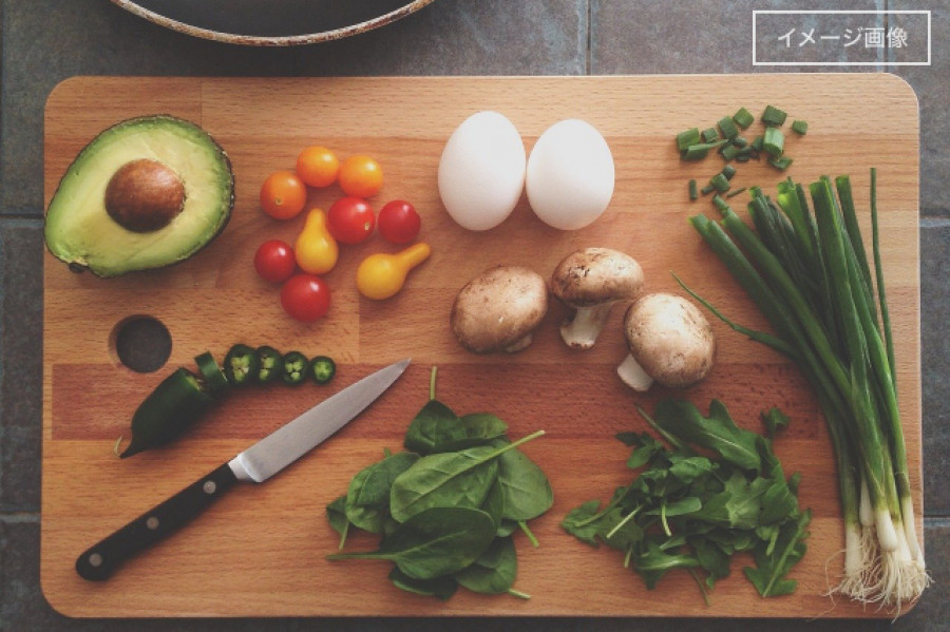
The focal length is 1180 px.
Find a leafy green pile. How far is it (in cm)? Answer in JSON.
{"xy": [701, 501], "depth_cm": 58.8}
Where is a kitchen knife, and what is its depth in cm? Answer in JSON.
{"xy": [238, 470], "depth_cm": 59.5}
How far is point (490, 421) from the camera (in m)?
0.595
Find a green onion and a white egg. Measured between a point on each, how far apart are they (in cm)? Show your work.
Green onion: pixel (835, 363), depth: about 58.4 cm
White egg: pixel (482, 171), depth: about 56.4 cm
Gap in the image plane: about 19.7 cm
Depth gap = 58.4 - 56.4 = 2.0 cm
Distance = sqrt(gap in the image plane^2 + depth gap^2) = sqrt(19.7^2 + 2.0^2) = 19.8 cm
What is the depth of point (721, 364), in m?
0.608
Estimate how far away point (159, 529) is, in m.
0.597
